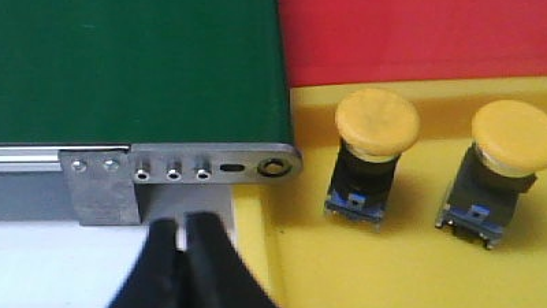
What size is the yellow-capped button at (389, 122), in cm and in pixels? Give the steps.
True size ≈ 3.7 cm
Edge pixels: (337, 122), (419, 122)
Size in the image = 419 - 337 = 82 px
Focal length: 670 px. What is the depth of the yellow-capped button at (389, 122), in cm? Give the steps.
Depth = focal length * true size / size in the image = 670 * 3.7 / 82 = 30.2 cm
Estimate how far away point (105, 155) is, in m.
0.316
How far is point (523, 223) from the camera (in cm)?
35.6
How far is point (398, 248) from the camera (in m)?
0.349
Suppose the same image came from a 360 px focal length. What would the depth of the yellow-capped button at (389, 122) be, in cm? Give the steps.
Depth = focal length * true size / size in the image = 360 * 3.7 / 82 = 16.2 cm
